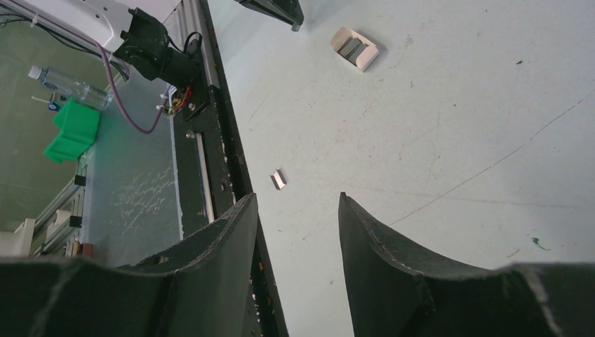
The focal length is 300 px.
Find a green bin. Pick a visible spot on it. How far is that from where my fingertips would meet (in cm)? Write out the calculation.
Where the fingertips would meet: at (296, 203), depth ≈ 14.9 cm
Green bin: at (77, 117), depth ≈ 82.6 cm
Forward = object depth − fingertip depth = 82.6 − 14.9 = 67.7 cm
Right of the fingertips ≈ -61.2 cm
Down from the fingertips ≈ -15.7 cm
Total distance = √(forward² + right² + down²) = √(67.7² + (-61.2)² + (-15.7)²) = 92.6 cm
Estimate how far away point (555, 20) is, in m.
0.26
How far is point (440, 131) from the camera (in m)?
0.29
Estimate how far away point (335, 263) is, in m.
0.32
